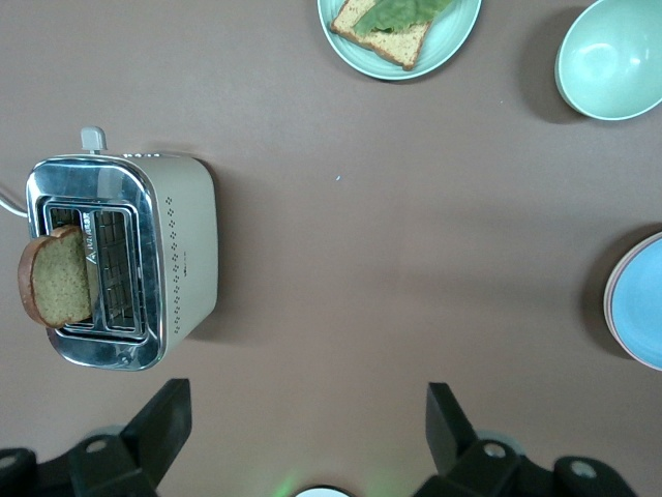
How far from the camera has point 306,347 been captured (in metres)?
0.636

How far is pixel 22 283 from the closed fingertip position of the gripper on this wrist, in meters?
0.385

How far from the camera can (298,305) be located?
0.619 meters

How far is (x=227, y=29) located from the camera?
534 mm

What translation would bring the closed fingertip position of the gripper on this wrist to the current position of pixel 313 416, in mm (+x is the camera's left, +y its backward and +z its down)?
(23, -501, 210)

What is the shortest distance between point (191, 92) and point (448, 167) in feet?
1.220

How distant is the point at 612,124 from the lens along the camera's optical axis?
50.9 centimetres

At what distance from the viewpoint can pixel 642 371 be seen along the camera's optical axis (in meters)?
0.581

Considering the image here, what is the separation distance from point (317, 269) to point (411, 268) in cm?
13.9

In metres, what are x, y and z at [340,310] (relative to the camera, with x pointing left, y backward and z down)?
(-0.010, -0.613, 0.087)

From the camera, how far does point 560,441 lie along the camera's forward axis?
623 millimetres

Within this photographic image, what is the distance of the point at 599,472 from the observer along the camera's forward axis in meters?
0.093

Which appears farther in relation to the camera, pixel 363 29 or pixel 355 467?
pixel 355 467

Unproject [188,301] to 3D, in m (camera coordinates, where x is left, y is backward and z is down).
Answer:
(0.187, -0.516, 0.063)

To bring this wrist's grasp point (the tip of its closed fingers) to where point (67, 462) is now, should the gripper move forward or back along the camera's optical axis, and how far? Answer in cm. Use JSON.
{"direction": "back", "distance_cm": 6.4}

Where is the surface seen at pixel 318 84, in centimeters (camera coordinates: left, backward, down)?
(2.2, -53.8, -22.7)

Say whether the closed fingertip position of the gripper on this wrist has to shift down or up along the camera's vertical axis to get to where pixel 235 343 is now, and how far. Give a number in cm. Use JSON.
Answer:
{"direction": "down", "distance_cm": 8.4}

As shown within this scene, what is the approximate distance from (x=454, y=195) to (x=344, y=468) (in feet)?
1.610

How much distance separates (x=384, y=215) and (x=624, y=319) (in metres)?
0.358

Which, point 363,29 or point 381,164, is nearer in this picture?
point 363,29

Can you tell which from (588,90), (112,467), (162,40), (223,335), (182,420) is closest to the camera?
(112,467)

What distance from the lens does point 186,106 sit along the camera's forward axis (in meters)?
0.565

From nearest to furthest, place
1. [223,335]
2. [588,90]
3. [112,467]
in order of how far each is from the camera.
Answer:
[112,467] < [588,90] < [223,335]

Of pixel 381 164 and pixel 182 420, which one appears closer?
pixel 182 420

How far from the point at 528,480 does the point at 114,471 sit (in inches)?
3.92

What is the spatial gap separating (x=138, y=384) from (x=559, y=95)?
781 millimetres

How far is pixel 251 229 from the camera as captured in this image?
59.9 centimetres
